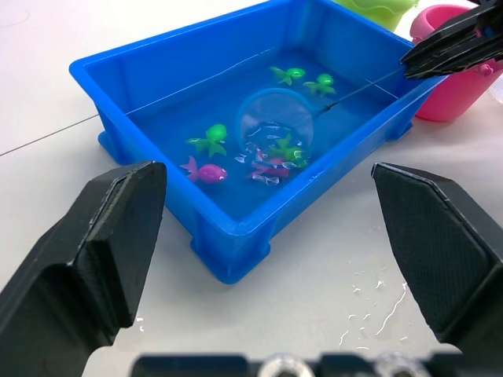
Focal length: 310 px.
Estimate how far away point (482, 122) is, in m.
0.37
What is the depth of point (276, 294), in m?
0.22
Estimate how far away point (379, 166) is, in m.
0.10
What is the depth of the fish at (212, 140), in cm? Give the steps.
True size ≈ 3.2 cm
Edge pixels: (189, 143), (225, 139)
Size in the image = √((225 − 189)² + (143 − 139)²) = 36 px
Depth = focal length × true size ÷ size in the image = 310 × 3.2 ÷ 36 = 27.6 cm
